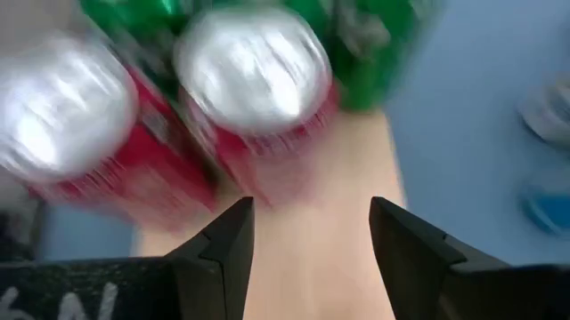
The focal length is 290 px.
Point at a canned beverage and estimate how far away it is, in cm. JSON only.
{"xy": [93, 142], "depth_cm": 9.9}
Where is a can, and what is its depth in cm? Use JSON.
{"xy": [380, 25], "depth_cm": 14.6}
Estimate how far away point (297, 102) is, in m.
0.101
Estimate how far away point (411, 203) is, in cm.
26.1
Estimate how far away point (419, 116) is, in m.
0.294
